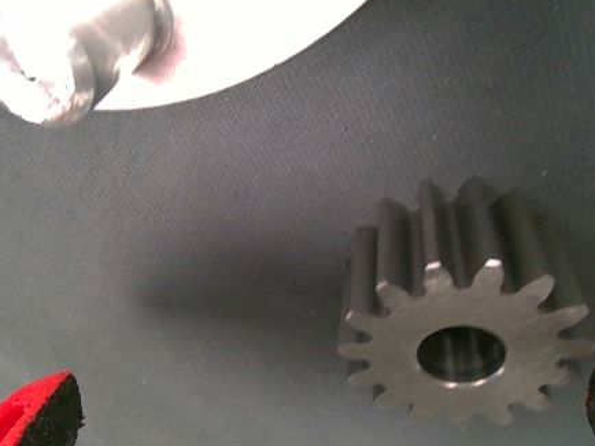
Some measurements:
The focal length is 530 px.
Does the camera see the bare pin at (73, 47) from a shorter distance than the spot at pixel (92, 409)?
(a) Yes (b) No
(a) Yes
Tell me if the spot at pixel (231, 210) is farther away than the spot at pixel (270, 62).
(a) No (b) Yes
(b) Yes
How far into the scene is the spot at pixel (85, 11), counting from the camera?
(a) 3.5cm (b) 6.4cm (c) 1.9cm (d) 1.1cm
(b) 6.4cm
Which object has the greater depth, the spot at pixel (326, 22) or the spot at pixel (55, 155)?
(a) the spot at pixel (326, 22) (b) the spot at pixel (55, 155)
(b) the spot at pixel (55, 155)
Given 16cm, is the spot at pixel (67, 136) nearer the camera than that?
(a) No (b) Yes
(b) Yes
